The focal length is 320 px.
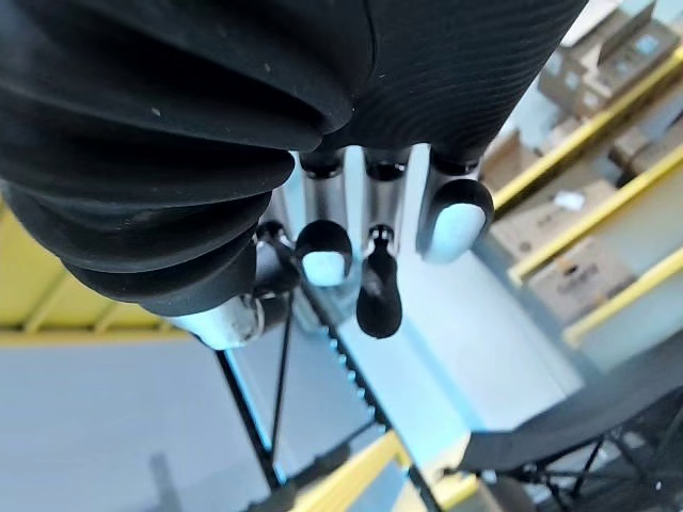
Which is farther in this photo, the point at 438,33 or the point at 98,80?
the point at 438,33

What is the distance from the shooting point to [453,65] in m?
0.077

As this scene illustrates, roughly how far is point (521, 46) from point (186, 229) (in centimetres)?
8.4

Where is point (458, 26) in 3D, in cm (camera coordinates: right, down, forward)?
(2.4, -4.7, 6.3)

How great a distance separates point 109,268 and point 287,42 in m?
0.063

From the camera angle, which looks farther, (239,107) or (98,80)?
(239,107)

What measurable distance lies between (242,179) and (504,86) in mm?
71

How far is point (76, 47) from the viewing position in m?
0.037

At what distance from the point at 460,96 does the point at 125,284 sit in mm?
106

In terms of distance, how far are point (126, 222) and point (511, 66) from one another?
0.093 m

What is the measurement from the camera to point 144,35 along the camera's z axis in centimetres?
4.1

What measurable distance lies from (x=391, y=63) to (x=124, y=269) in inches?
3.85

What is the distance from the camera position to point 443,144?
0.371 ft

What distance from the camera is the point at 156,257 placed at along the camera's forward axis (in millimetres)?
71

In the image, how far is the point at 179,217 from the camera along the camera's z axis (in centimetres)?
7.0

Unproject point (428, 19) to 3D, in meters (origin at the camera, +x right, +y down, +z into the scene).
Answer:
(0.019, -0.049, 0.064)

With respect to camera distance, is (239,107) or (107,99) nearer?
(107,99)

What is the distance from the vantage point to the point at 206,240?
73 mm

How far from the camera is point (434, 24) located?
0.063 m

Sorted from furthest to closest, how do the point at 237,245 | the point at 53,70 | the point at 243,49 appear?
1. the point at 237,245
2. the point at 243,49
3. the point at 53,70

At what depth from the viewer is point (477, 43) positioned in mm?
68

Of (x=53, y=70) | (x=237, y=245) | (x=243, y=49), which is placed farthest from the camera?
(x=237, y=245)

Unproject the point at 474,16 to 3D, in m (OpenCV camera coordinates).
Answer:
(0.048, -0.085, 0.109)
